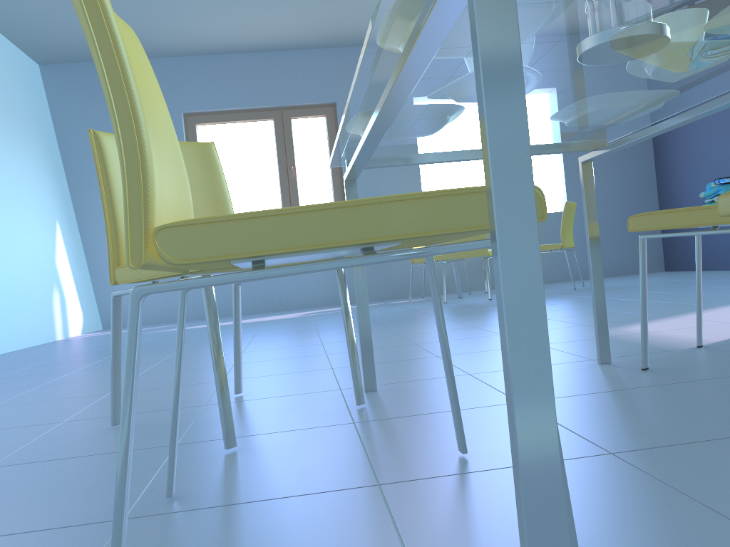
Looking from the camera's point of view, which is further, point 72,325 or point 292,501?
point 72,325

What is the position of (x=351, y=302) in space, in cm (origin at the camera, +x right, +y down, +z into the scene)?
(-14, 28, 616)

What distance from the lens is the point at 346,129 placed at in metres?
1.20

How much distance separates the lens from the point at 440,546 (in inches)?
27.1

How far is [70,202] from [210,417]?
5034 millimetres

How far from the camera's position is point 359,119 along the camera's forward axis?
1130 millimetres

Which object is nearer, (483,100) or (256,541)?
(483,100)

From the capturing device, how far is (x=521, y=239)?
456 millimetres

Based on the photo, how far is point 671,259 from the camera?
6.37m

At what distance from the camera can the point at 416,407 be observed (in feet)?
4.53

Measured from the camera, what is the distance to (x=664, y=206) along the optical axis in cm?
642

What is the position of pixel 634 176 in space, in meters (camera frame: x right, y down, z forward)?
(2.76, -1.00, 6.48)

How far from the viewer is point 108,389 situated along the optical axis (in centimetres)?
207

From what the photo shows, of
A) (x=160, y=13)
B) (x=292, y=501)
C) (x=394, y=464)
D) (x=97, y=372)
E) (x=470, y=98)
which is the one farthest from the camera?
(x=160, y=13)

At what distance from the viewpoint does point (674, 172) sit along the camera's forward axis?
6187 mm

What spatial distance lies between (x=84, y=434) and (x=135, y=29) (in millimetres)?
4710

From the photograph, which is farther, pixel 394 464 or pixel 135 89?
pixel 394 464

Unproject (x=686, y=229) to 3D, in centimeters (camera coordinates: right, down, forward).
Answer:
(310, -42, 610)

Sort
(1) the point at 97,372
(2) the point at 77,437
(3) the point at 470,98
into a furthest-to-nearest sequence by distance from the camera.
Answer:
(1) the point at 97,372 > (2) the point at 77,437 > (3) the point at 470,98

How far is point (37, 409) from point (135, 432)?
608mm

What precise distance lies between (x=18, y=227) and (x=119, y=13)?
1840 millimetres

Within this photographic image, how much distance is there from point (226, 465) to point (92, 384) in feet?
4.46

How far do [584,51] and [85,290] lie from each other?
5.58 m
